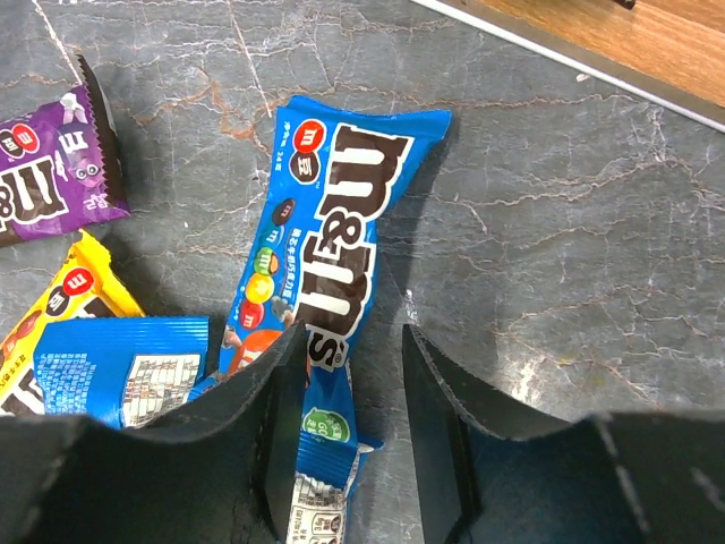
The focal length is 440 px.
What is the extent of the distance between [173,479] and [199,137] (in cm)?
16.6

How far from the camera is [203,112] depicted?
18.6cm

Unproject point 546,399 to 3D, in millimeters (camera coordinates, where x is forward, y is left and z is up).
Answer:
(152, -64, -44)

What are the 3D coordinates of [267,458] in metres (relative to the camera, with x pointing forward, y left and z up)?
(0.083, 0.017, -0.035)

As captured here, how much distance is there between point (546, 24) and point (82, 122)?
0.176 m

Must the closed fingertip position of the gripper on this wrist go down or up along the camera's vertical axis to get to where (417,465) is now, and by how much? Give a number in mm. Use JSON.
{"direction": "down", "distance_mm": 27}

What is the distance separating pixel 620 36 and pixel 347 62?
3.71 inches

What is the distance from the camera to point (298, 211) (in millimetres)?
156

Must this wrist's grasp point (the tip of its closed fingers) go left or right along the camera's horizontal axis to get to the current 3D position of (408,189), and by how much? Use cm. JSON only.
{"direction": "right", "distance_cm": 2.0}

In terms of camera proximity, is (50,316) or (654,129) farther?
(50,316)

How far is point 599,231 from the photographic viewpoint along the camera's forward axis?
15.1 centimetres

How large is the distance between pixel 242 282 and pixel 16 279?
0.123m

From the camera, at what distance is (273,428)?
0.087m

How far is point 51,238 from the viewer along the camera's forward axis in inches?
7.86

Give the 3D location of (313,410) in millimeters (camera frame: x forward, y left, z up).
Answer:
(145, 15, -45)

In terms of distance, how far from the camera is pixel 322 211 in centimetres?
15.1

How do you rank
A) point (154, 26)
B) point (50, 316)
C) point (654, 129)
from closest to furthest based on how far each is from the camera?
point (654, 129) < point (50, 316) < point (154, 26)

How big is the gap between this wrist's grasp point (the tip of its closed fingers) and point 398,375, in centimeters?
2.7

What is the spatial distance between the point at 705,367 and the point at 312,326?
0.423ft

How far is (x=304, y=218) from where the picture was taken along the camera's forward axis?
154 mm

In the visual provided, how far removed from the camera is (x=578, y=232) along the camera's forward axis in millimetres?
152

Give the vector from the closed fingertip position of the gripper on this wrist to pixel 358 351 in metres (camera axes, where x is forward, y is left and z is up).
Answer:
(0.018, -0.001, -0.009)

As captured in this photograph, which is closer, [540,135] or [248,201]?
[540,135]

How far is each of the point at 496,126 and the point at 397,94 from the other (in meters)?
0.039

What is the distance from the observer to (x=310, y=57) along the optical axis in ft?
0.577

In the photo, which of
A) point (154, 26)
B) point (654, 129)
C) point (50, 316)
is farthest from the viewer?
point (154, 26)

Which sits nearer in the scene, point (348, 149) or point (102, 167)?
point (348, 149)
